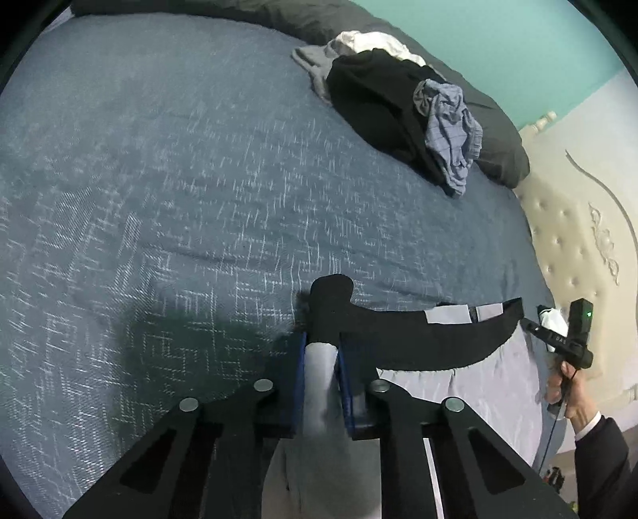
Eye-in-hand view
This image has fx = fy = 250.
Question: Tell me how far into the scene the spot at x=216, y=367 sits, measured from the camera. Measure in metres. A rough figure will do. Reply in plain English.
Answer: The spot at x=216, y=367 appears at a camera distance of 0.12 m.

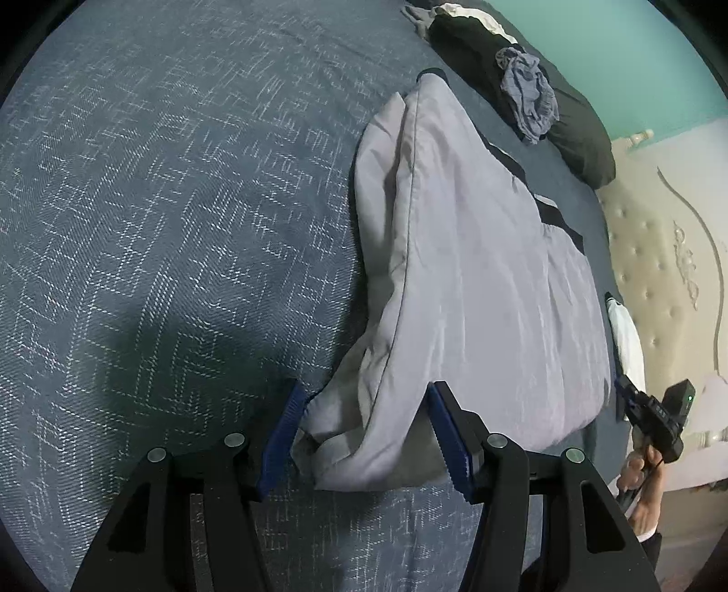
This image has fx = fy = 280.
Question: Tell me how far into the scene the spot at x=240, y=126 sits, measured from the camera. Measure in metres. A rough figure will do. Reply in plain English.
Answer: The spot at x=240, y=126 appears at a camera distance of 0.13 m.

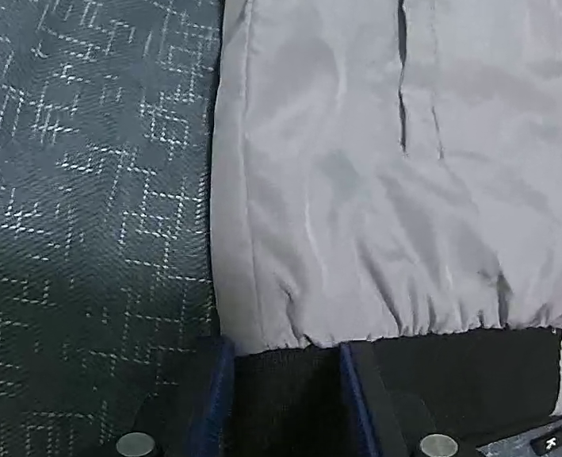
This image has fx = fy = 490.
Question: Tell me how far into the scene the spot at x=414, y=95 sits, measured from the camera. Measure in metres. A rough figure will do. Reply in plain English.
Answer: The spot at x=414, y=95 appears at a camera distance of 0.19 m.

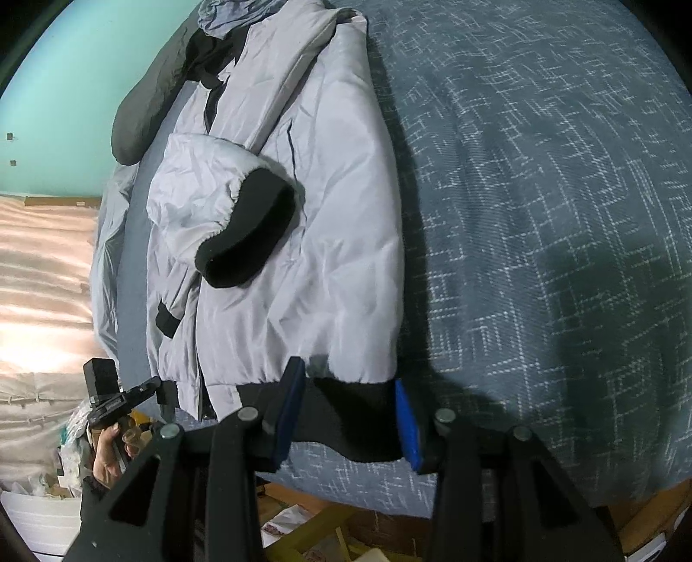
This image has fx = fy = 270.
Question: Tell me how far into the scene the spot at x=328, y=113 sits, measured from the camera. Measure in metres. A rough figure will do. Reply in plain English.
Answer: The spot at x=328, y=113 appears at a camera distance of 0.14 m.

